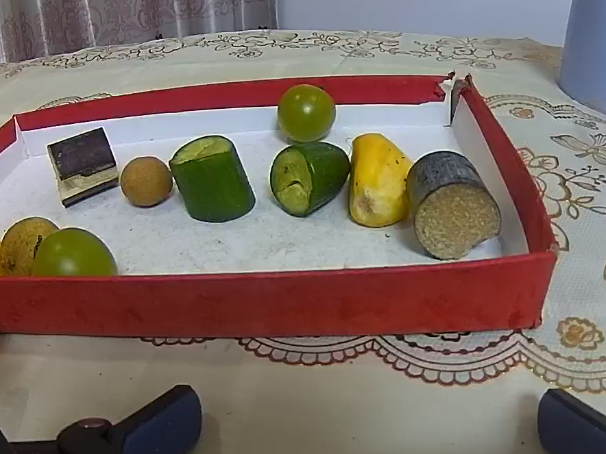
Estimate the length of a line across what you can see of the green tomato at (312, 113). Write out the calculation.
True span ≈ 3.4 cm
Edge pixels: (277, 113), (335, 113)
Apparent span = 335 − 277 = 58 px
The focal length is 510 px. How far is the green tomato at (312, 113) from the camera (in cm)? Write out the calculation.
Distance from the camera = focal length × true span / apparent span = 510 × 3.4 / 58 = 29.9 cm
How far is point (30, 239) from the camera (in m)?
0.18
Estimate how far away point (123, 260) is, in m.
0.21
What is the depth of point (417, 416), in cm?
15.7
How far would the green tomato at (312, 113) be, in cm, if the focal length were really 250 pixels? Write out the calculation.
Distance from the camera = focal length × true span / apparent span = 250 × 3.4 / 58 = 14.7 cm
